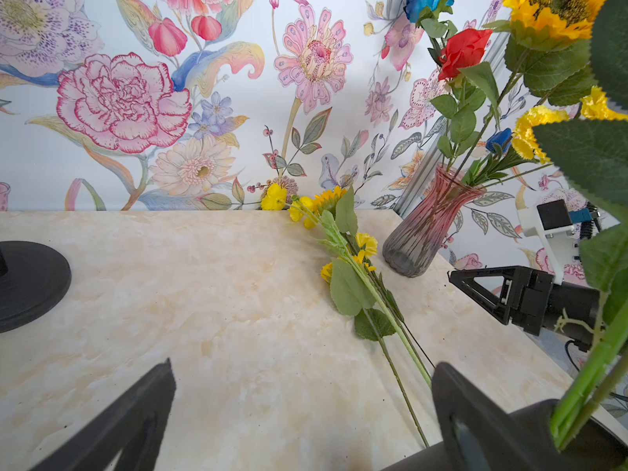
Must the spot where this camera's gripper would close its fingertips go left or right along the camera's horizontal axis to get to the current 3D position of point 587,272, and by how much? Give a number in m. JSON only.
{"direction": "right", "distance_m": 0.173}

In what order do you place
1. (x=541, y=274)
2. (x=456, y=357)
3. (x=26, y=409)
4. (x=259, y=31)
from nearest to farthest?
(x=26, y=409) → (x=541, y=274) → (x=259, y=31) → (x=456, y=357)

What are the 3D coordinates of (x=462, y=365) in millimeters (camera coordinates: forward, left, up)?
(457, -248, -203)

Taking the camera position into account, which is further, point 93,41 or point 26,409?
point 93,41

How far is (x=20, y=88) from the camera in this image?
292 millimetres

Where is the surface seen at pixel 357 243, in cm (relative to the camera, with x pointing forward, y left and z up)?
(53.0, -8.5, -1.5)

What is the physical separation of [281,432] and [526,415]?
223 mm

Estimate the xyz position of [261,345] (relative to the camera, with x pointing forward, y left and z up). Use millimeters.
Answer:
(340, 68, -132)

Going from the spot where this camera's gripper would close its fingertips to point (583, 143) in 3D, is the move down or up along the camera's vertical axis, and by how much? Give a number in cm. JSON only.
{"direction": "up", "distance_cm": 9.0}

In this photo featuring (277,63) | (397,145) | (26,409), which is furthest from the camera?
(397,145)

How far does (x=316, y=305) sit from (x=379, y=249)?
0.263m

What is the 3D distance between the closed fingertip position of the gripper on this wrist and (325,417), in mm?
257

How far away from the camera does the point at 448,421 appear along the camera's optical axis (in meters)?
0.089

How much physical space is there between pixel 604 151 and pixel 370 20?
18.25 inches

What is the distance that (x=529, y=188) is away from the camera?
649 mm

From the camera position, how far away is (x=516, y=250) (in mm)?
678

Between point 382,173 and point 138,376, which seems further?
point 382,173

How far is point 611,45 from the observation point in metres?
0.130

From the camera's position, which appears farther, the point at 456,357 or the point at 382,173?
the point at 382,173

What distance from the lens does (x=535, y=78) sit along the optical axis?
0.299 m

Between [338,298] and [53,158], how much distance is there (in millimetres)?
449

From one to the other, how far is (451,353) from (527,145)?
0.325 meters

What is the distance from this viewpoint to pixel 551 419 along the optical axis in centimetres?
14.4

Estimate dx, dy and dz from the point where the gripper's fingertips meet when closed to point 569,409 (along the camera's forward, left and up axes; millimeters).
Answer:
(47, -135, -35)

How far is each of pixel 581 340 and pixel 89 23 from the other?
0.626m

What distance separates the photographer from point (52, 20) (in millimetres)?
274

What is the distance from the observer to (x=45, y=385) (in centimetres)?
23.0
